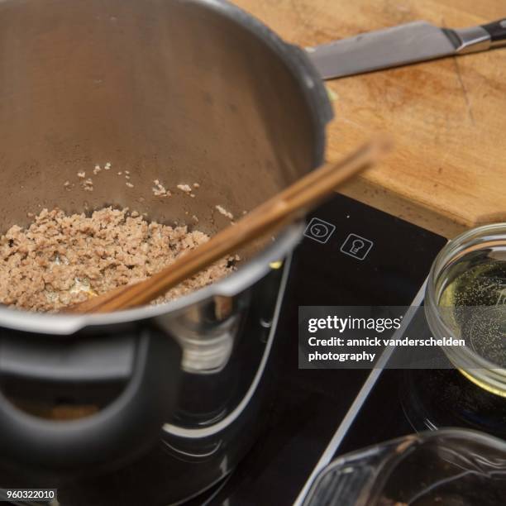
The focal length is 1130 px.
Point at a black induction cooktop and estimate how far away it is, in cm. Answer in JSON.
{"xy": [333, 393], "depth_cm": 67.9}
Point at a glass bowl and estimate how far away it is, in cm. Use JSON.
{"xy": [471, 304], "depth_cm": 70.4}
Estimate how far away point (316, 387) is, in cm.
68.2
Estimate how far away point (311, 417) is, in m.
0.671
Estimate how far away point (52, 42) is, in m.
0.670
